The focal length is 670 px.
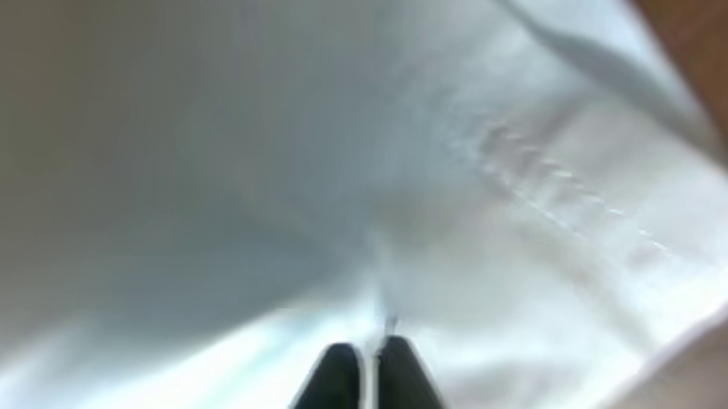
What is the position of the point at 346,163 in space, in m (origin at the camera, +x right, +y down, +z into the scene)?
(-0.003, -0.006, 0.102)

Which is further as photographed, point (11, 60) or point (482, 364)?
point (482, 364)

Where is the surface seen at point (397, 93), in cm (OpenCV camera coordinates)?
(0.5, -1.7, 9.8)

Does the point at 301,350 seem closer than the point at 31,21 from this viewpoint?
No

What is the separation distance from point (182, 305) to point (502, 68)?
6.2cm

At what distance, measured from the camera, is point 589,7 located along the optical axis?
9.5 cm

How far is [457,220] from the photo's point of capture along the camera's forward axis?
0.106m

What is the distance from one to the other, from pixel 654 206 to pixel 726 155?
0.014 m

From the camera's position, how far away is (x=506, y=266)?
4.32 inches

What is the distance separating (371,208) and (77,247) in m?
0.046

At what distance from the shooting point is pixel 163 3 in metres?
0.091

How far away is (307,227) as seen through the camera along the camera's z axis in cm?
10.5

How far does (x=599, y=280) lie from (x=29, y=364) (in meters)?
0.095

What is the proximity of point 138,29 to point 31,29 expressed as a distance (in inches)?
0.57

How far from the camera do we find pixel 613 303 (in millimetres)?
113

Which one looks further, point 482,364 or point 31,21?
point 482,364

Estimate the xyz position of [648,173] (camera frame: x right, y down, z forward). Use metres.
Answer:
(0.045, -0.005, 0.105)

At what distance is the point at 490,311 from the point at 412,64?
1.72 inches

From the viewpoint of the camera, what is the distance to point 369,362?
0.115 meters

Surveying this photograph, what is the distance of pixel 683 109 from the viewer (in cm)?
10.3

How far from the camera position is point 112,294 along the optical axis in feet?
0.351
